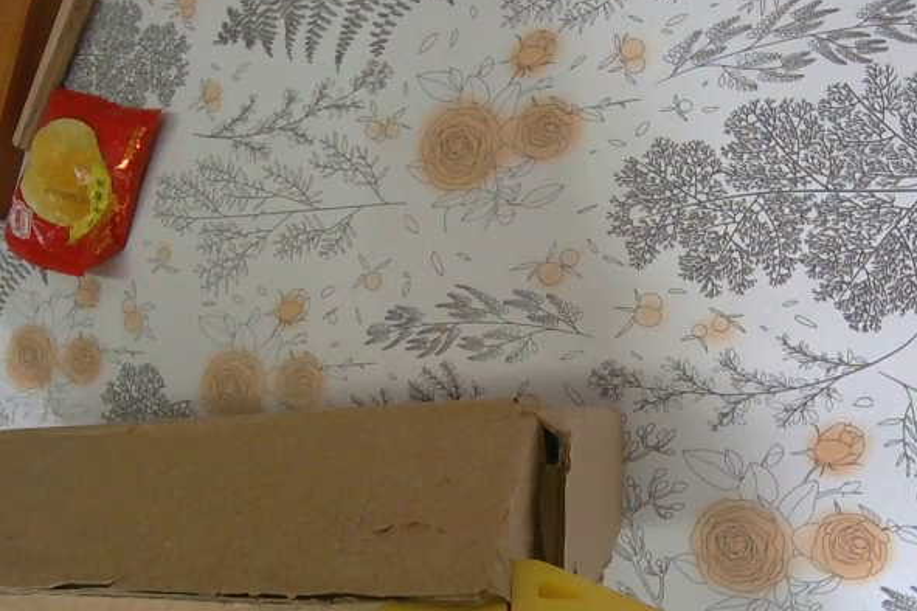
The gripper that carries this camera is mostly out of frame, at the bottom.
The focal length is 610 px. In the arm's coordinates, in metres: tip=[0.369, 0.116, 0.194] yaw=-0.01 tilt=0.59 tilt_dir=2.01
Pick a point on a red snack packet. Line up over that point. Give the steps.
Red snack packet: pixel (78, 193)
Going straight down, the gripper lands at: (617, 477)
Error right in the image ≈ -0.296 m
Error up in the image ≈ 0.157 m
Image right, in the arm's axes = (cos(yaw), sin(yaw)) = (cos(-0.01), sin(-0.01)) = (1.000, -0.010)
Image up, in the arm's axes = (-sin(yaw), cos(yaw)) = (0.010, 1.000)
Move = error right × image right + error up × image up = -0.296 × (1.000, -0.010) + 0.157 × (0.010, 1.000) = (-0.294, 0.160) m
Target = tip + move = (0.369, 0.116) + (-0.294, 0.160) = (0.075, 0.276) m
Distance to move = √((-0.294)² + 0.160²) = 0.335 m
Lined up before the move (within 0.02 m)? 0.335 ≥ 0.02, so no
